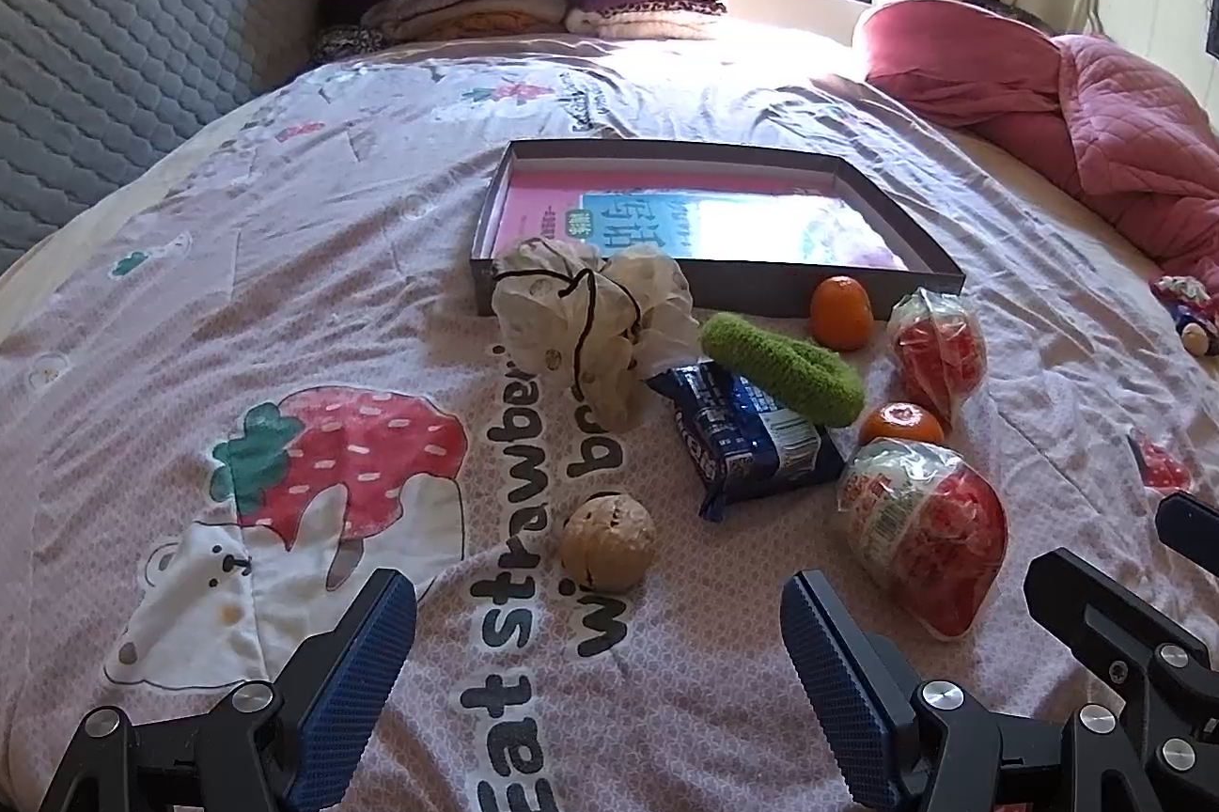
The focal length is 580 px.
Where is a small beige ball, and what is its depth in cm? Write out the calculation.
Pixel: (610, 536)
Endpoints: (608, 494), (608, 591)
Apparent size = 591 − 494 = 97 px
True size ≈ 3.3 cm
Depth = focal length × true size / apparent size = 580 × 3.3 / 97 = 19.7 cm
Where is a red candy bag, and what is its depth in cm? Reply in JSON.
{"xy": [923, 523], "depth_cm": 16.3}
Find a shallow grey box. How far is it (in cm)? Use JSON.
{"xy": [766, 289], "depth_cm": 30.4}
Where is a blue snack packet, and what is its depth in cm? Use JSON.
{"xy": [751, 446], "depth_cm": 20.8}
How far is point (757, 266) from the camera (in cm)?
29.6
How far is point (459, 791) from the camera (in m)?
0.141
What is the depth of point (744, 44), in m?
1.062
